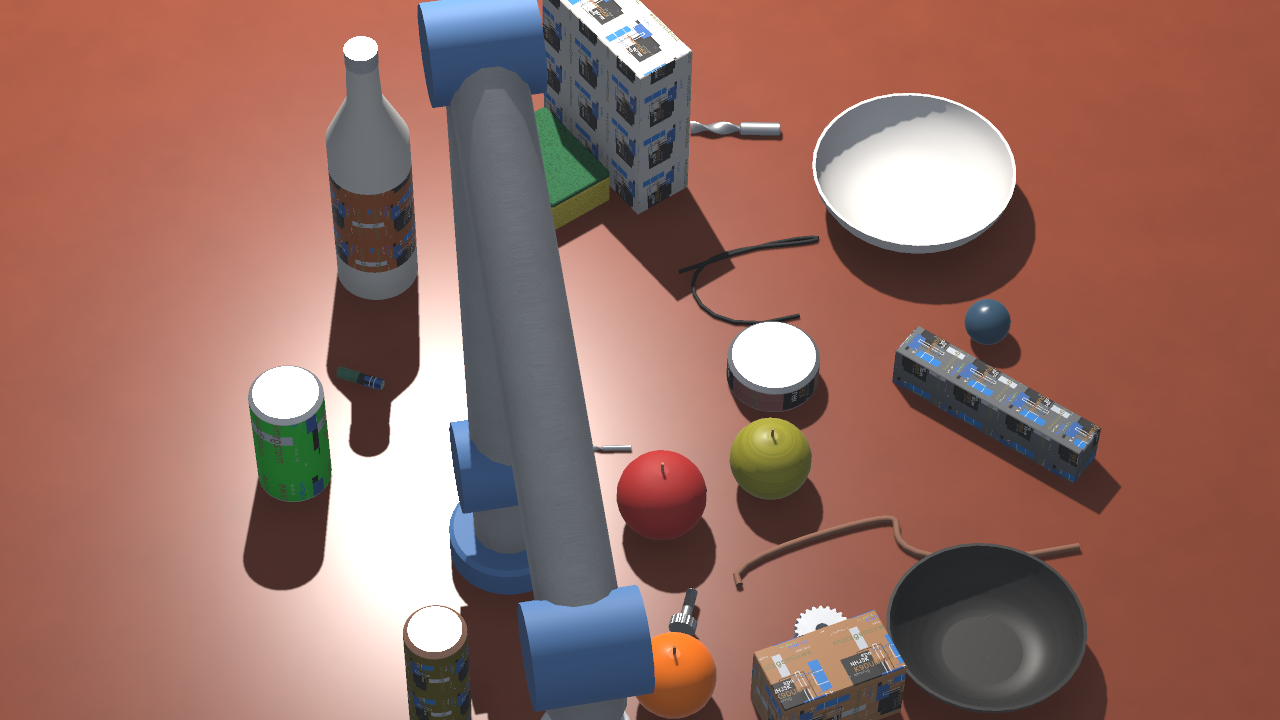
Which of these is closer to the viewer: the box at column 996, row 404 or the surface at column 493, row 112? Should be the surface at column 493, row 112.
From this vantage point, how far off is the can at column 290, row 433? Give it in meters. No need to be exact. Roughly 2.9 metres from the viewpoint.
What distance separates the surface at column 558, row 229 from the camera? Give it in meters. No need to be exact. It's 3.2 metres away.
If I'm looking through this camera, how far away is the surface at column 555, row 224? Give it in meters. No need to be exact. 3.1 metres or so.
Could you figure out which of the surface at column 646, row 184 and the surface at column 421, row 6 is farther away? It's the surface at column 646, row 184.
Check which of the surface at column 529, row 587 and the surface at column 30, row 6 is farther from the camera. Farther: the surface at column 30, row 6
Give the 3D distance separating the box at column 996, row 404 and the surface at column 646, row 184. Give it in meters. No need to be exact. That's roughly 0.4 metres.
